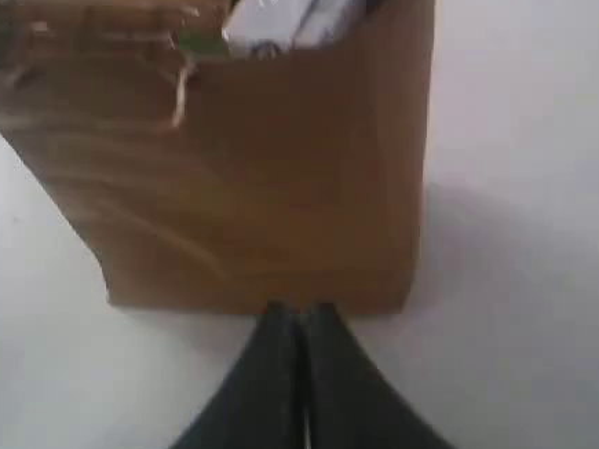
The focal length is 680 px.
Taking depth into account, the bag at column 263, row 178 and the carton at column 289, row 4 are 8.7 cm apart.
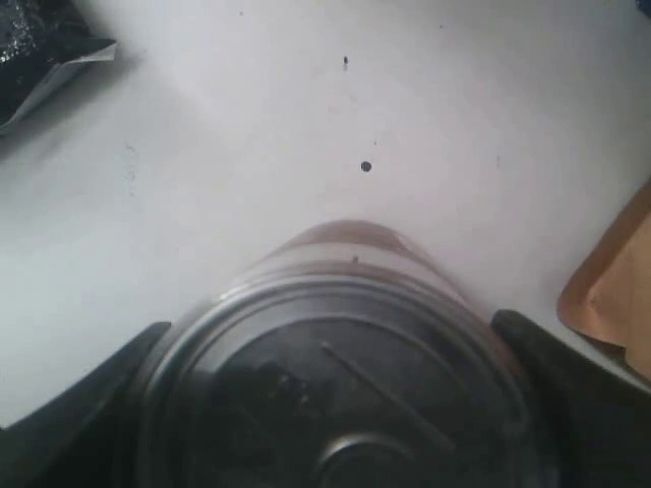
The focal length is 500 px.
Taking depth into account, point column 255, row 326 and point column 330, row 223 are 12.1 cm apart.
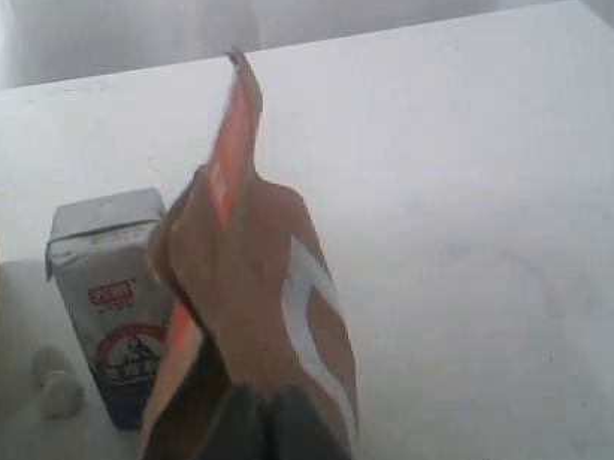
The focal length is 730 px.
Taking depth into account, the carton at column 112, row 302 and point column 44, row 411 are 9.6 cm apart.
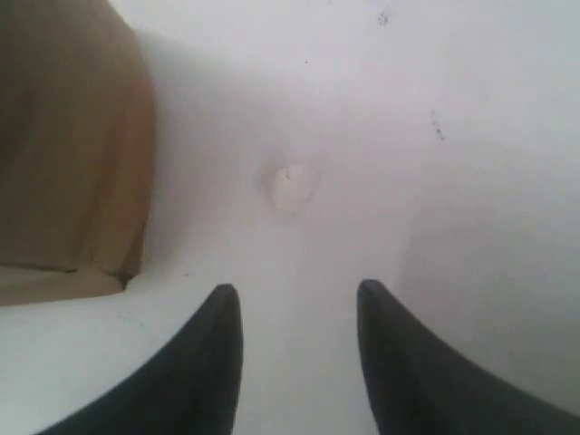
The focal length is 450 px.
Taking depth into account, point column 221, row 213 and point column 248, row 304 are 4.6 cm apart.
